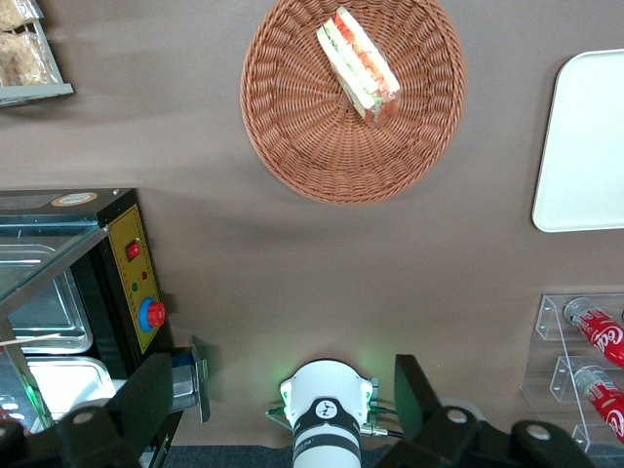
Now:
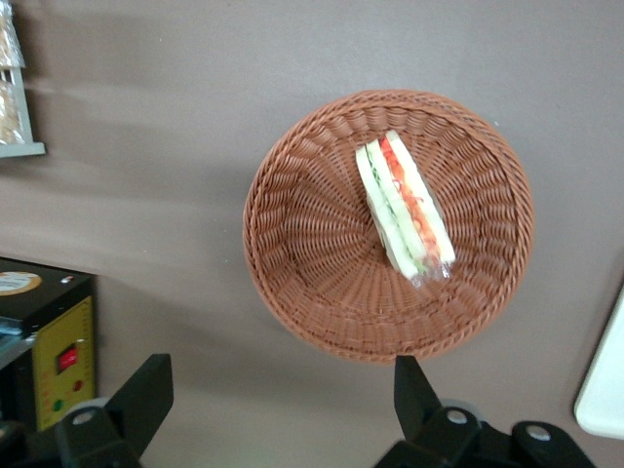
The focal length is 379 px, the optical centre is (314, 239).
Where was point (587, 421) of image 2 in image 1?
[544, 226]
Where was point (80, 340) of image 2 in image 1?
[137, 239]
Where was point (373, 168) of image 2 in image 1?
[331, 39]
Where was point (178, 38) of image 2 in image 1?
out of view
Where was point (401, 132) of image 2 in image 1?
[349, 8]
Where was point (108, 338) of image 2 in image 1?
[157, 239]
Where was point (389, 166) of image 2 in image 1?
[343, 34]
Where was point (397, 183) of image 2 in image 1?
[350, 45]
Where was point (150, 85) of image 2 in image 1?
[143, 14]
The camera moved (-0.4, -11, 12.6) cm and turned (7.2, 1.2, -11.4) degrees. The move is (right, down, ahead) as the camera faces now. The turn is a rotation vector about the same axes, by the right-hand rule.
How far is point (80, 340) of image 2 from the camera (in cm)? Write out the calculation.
Same point in image 1: (137, 239)
Lens distortion: small
Corrected for the turn = (137, 239) rotated by (-7.2, -1.2, 11.4) degrees = (126, 250)
Disparity in y = 250 - 340 = -90 px
Pixels from centre = 250 - 239 = 11 px
Depth = (focal length * move down - pixels from centre * move ahead) / disparity = (379 * (-11) - 11 * 12.6) / (-90) = (-4169 - 138.6) / (-90) = -4307.6 / (-90) = 47.9 cm
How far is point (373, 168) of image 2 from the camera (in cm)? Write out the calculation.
Same point in image 1: (331, 39)
Lens distortion: small
Corrected for the turn = (331, 39) rotated by (-7.2, -1.2, 11.4) degrees = (355, 102)
Disparity in y = 102 - 168 = -66 px
Pixels from centre = 102 - 239 = -137 px
Depth = (focal length * move down - pixels from centre * move ahead) / disparity = (379 * (-11) - (-137) * 12.6) / (-66) = (-4169 - (-1726.2)) / (-66) = -2442.8 / (-66) = 37.0 cm
